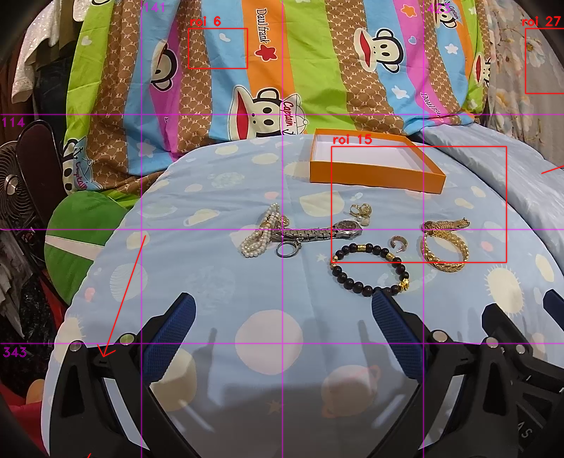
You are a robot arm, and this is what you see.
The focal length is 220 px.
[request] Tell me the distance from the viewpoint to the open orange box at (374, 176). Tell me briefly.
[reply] Close to 26.9 cm.
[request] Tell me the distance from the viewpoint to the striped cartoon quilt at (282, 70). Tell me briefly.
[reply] Roughly 49.7 cm from the viewpoint.
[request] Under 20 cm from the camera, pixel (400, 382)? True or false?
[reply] true
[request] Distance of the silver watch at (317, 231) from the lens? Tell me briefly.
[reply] Somewhere near 21.1 cm.
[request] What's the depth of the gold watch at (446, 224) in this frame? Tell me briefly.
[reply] Somewhere near 20.3 cm.
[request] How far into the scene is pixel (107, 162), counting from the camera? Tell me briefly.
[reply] Looks like 41.4 cm.
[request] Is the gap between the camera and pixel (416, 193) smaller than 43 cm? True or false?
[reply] true
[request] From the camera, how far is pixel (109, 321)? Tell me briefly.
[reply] About 13.7 cm.
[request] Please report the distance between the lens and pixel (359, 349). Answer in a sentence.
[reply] Its depth is about 12.2 cm.
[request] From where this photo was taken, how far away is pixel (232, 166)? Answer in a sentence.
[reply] I'd estimate 36.5 cm.
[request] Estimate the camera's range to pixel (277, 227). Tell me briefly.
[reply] Depth: 21.3 cm.
